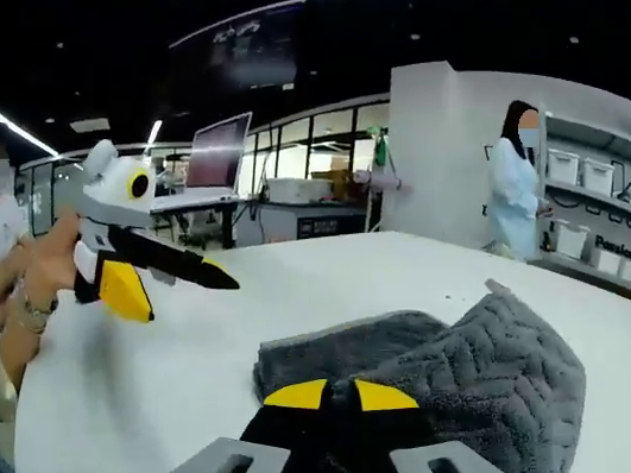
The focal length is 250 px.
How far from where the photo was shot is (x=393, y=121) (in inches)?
101.44

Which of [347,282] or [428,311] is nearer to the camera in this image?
[428,311]

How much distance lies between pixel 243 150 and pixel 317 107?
14.059 feet

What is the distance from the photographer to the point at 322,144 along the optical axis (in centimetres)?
440.4

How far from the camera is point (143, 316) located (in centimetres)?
11.5

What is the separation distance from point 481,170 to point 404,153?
0.86m

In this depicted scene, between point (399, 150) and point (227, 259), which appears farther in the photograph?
point (399, 150)

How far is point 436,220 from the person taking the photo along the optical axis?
7.960 feet

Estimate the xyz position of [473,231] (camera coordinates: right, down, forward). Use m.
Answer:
(1.586, -0.097, 2.196)

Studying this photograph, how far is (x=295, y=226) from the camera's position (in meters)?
2.26

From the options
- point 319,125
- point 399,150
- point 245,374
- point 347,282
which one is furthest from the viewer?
point 319,125

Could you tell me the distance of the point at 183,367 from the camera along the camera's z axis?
18.5 centimetres

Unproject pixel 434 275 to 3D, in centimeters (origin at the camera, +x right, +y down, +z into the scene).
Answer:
(25.7, 7.9, 49.9)

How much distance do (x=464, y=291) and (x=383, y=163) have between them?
84.12 inches

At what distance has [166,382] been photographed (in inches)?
6.38

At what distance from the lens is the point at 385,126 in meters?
3.46

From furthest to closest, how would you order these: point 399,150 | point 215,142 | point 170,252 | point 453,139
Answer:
1. point 399,150
2. point 453,139
3. point 215,142
4. point 170,252

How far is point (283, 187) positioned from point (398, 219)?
1.28m

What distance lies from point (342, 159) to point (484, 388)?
14.020ft

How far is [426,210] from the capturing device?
2487 millimetres

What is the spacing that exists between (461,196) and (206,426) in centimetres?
268.5

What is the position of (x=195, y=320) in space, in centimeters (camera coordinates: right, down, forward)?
(-14.9, 9.8, 27.2)

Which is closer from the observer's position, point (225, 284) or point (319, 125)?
point (225, 284)
